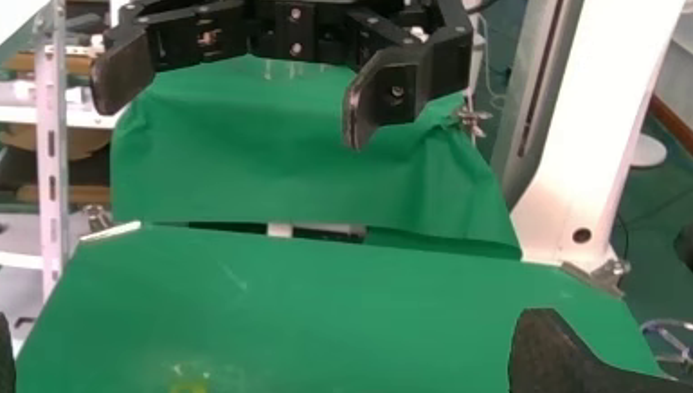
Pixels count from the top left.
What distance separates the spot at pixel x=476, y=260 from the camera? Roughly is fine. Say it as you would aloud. three feet
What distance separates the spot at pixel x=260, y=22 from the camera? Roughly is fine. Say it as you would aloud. one foot
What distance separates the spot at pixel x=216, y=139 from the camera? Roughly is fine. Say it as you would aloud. four feet
